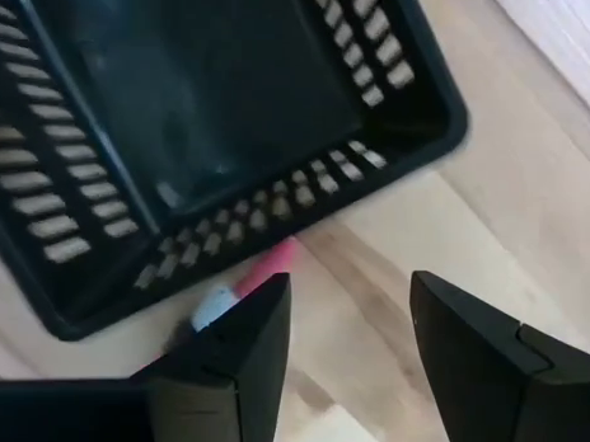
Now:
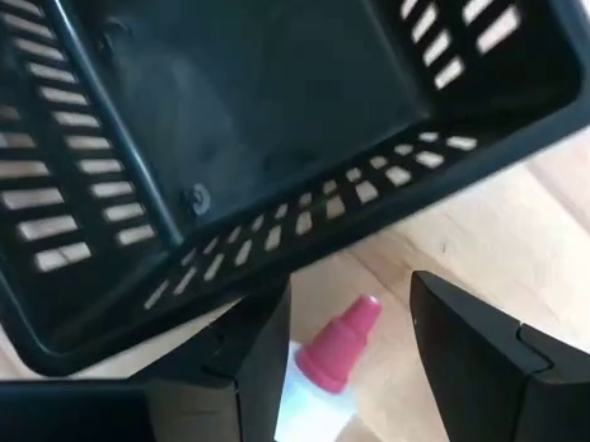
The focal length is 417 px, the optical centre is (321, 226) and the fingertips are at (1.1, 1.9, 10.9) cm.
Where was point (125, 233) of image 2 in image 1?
[111, 226]
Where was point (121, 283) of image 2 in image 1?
[114, 267]
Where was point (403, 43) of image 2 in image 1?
[338, 64]
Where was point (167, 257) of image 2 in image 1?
[147, 244]
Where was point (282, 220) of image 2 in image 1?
[241, 213]
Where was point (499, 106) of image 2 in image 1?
[404, 129]
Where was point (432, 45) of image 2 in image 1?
[359, 71]
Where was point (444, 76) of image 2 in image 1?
[369, 97]
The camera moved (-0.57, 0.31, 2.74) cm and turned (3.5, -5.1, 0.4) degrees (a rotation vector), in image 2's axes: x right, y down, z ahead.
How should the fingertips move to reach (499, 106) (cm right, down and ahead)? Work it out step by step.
In image 1: (404, 129)
Lens distortion: small
With the camera's turn undone = (404, 129) rotated by (-3.5, 5.1, -0.4) degrees = (442, 153)
Parallax in x = 442 − 499 = -57 px
Pixels from centre = 442 − 321 = 121 px
Depth = (focal length × move right − pixels from centre × move ahead) / parallax = (417 × (-0.57) − 121 × 2.74) / (-57) = (-237.69 − 331.54) / (-57) = -569.23 / (-57) = 10.0 cm
Right of the camera = (x − centre x) × depth / focal length = (499 − 321) × 10.0 / 417 = 4.3 cm
Down from the camera = (y − centre y) × depth / focal length = (106 − 226) × 10.0 / 417 = -2.9 cm
Offset = (right, down, depth) − fingertips = (4.3, -2.9, 10.0) − (1.1, 1.9, 10.9) = (3.2, -4.8, -0.9) cm
Between the fingers? no
